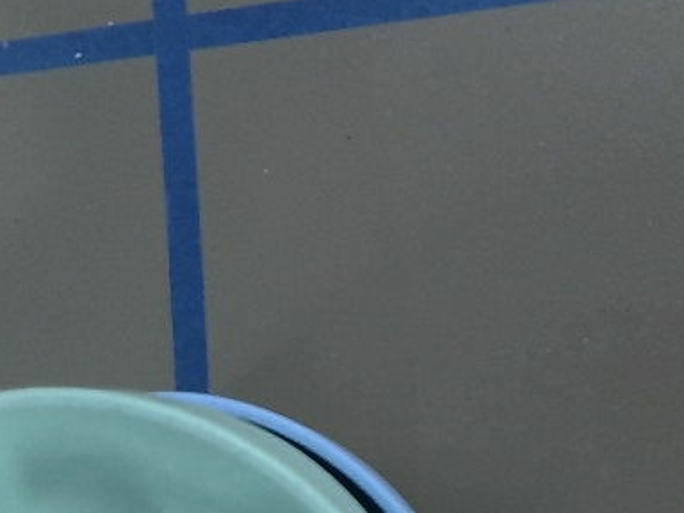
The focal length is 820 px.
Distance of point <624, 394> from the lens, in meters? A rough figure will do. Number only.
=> 0.20
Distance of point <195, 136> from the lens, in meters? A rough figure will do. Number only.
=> 0.23
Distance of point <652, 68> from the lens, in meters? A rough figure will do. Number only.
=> 0.21
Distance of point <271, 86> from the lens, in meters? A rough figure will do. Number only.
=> 0.23
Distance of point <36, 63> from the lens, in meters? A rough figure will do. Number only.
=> 0.25
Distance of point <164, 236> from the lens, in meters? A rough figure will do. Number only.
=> 0.23
